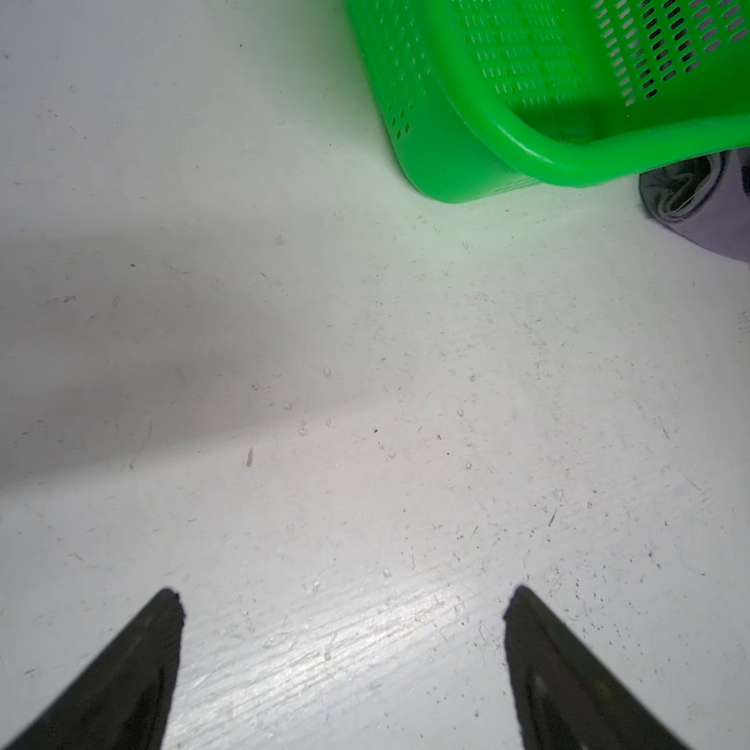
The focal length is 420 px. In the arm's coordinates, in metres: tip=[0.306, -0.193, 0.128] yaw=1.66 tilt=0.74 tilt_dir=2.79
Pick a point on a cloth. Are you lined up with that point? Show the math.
Cloth: at (695, 199)
Going straight down, the gripper lands at: (256, 526)
Error right in the image ≈ 0.313 m
Error up in the image ≈ 0.203 m
Image right, in the arm's axes = (cos(yaw), sin(yaw)) = (cos(1.66), sin(1.66)) = (-0.089, 0.996)
Image up, in the arm's axes = (-sin(yaw), cos(yaw)) = (-0.996, -0.089)
Move = error right × image right + error up × image up = 0.313 × (-0.089, 0.996) + 0.203 × (-0.996, -0.089) = (-0.230, 0.294) m
Target = tip + move = (0.306, -0.193) + (-0.230, 0.294) = (0.076, 0.101) m
Distance to move = √((-0.230)² + 0.294²) = 0.373 m
Lined up (within 0.02 m)? 0.373 ≥ 0.02, so no
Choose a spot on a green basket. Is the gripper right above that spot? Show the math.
Green basket: at (525, 92)
Going straight down, the gripper lands at: (256, 526)
Error right in the image ≈ 0.178 m
Error up in the image ≈ 0.264 m
Image right, in the arm's axes = (cos(yaw), sin(yaw)) = (cos(1.66), sin(1.66)) = (-0.089, 0.996)
Image up, in the arm's axes = (-sin(yaw), cos(yaw)) = (-0.996, -0.089)
Move = error right × image right + error up × image up = 0.178 × (-0.089, 0.996) + 0.264 × (-0.996, -0.089) = (-0.279, 0.154) m
Target = tip + move = (0.306, -0.193) + (-0.279, 0.154) = (0.027, -0.039) m
Distance to move = √((-0.279)² + 0.154²) = 0.319 m
Lined up (within 0.02 m)? 0.319 ≥ 0.02, so no
